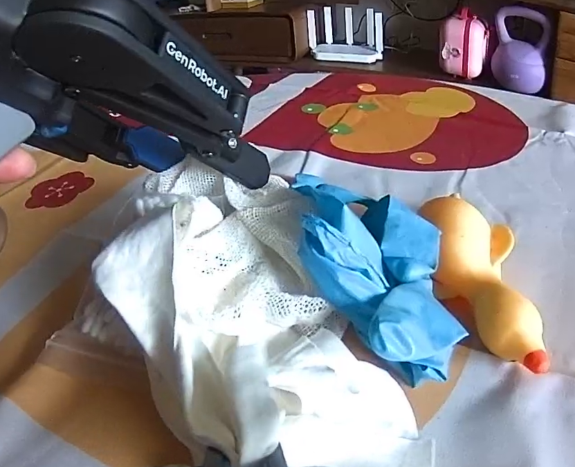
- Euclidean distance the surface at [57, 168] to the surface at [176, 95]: 27.7 centimeters.
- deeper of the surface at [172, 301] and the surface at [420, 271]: The surface at [420, 271].
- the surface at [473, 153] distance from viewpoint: 36.2 centimeters.
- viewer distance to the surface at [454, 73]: 146.7 centimeters.
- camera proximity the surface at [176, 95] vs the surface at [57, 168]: The surface at [176, 95].
